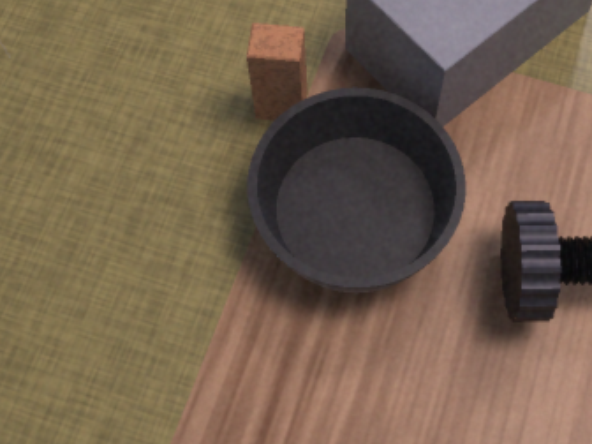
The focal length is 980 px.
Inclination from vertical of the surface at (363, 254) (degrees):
90
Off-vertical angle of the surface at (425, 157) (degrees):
16
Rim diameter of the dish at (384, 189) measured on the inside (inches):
3.2
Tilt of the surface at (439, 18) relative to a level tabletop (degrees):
0
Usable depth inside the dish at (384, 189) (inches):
1.1
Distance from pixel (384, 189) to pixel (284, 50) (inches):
3.0
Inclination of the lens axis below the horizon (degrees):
68
